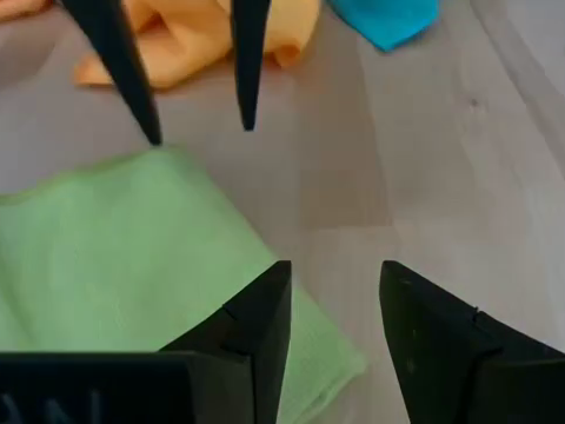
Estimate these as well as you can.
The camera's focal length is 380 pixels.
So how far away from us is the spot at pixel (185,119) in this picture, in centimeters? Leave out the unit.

24.7

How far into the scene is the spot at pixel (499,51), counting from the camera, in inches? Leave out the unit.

10.2

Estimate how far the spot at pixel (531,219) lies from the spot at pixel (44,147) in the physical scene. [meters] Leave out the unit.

0.282

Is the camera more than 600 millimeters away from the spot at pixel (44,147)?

nope

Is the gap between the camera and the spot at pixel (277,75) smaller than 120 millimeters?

nope

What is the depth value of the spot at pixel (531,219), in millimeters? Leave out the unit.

179

